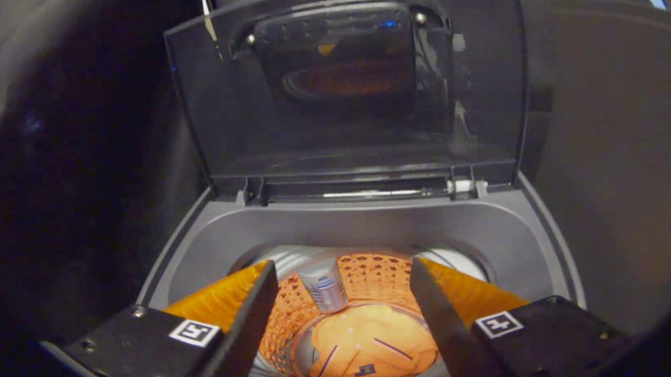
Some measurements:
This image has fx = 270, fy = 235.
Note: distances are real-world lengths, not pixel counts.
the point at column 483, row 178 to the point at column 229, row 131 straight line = 25.5 cm
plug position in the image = not found
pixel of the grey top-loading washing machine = column 347, row 229
